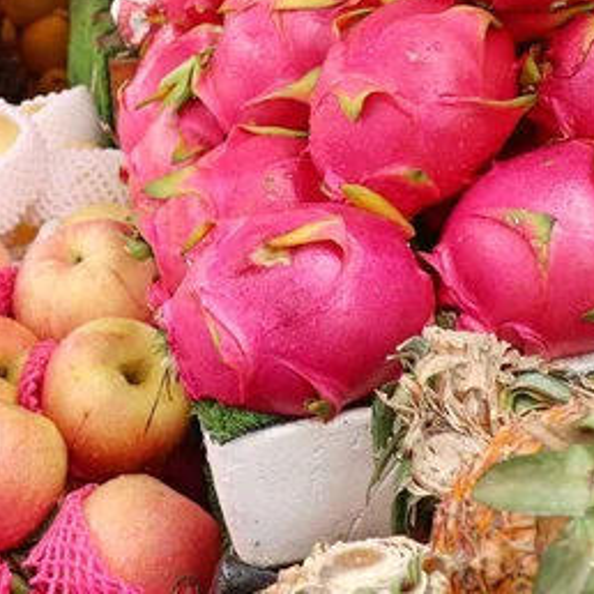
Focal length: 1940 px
Question: Let me know whether the dragon fruit seen at (298, 309) exceeds 4.3 cm in width. Answer yes or no.
Answer: Yes

Question: Can you tell how far the pineapple seen at (454, 408) is from the camera (centimetres)?
Answer: Around 70.9 cm

